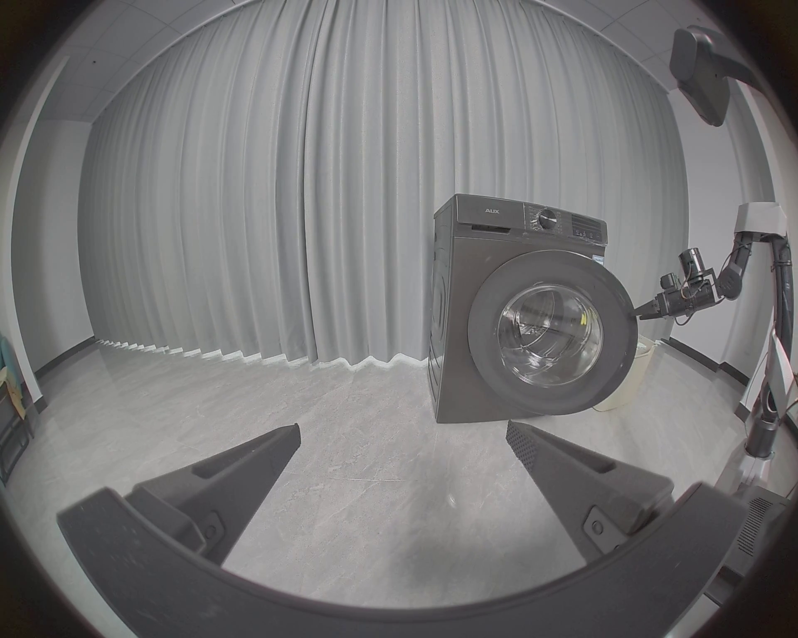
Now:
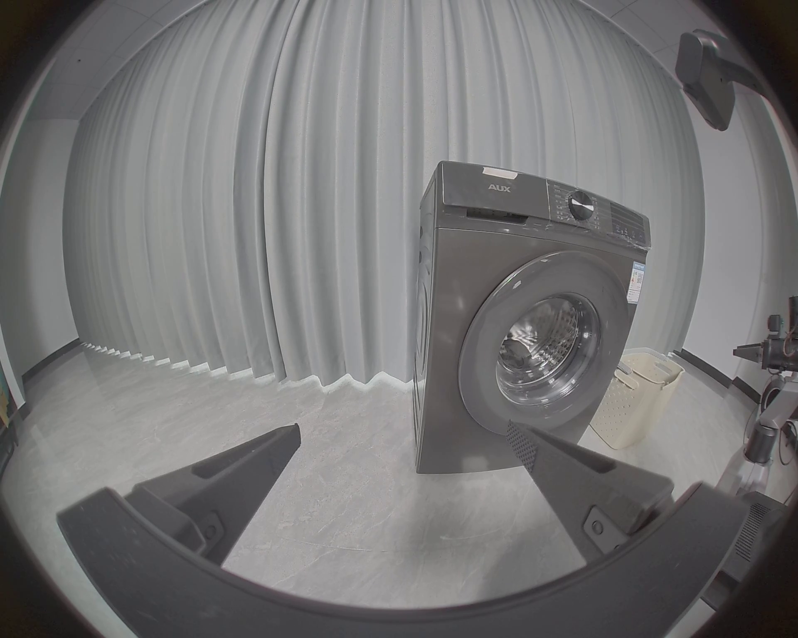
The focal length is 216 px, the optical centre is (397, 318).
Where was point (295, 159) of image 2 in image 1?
[329, 175]
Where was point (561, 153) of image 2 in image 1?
[547, 168]
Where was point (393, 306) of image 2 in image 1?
[411, 296]
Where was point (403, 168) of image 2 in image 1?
[419, 185]
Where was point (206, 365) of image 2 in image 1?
[239, 353]
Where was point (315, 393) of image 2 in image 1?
[344, 371]
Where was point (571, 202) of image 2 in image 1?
[540, 217]
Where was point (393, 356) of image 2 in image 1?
[410, 338]
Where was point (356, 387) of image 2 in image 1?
[378, 366]
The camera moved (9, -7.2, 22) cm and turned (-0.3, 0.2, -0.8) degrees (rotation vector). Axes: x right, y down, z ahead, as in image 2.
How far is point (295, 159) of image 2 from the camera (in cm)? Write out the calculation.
Match in image 1: (329, 175)
Lens distortion: too large to triangulate
Estimated depth: about 73.7 cm
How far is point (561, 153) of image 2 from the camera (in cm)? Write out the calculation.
Match in image 1: (547, 168)
Lens distortion: too large to triangulate
Estimated depth: about 70.4 cm
